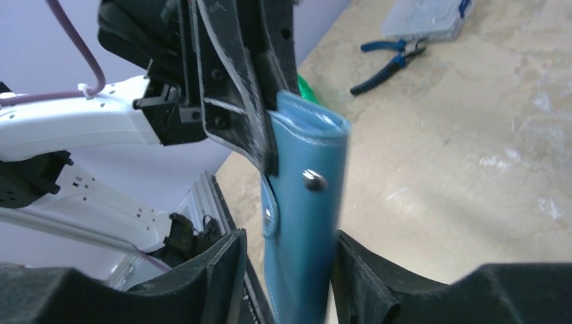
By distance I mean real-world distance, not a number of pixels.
The distance from point column 504, row 214 to point column 148, row 17 is 39.1 cm.
From the camera's viewpoint, the farther of point column 529, row 151 and point column 346, row 261 is point column 529, row 151.
The z-distance from the camera to point column 342, row 145 is 9.7 cm.
Between point column 148, row 17 and point column 311, row 215, the one that lies farther from the camera is point column 148, row 17.
Relative to point column 504, row 214, point column 49, row 167 is further back by 6.5 cm.
